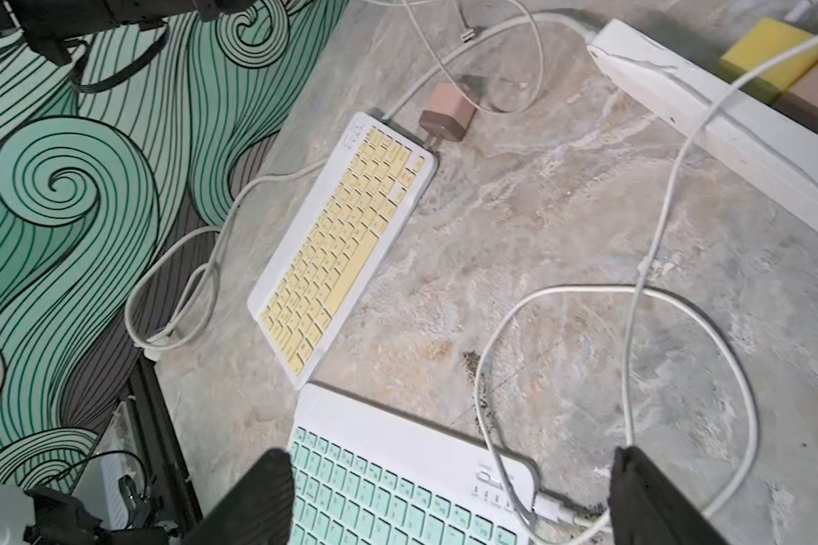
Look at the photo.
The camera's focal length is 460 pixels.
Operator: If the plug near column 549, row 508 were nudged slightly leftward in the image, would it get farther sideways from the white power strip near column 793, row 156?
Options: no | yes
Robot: yes
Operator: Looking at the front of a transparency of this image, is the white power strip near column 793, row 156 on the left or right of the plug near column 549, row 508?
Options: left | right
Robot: right
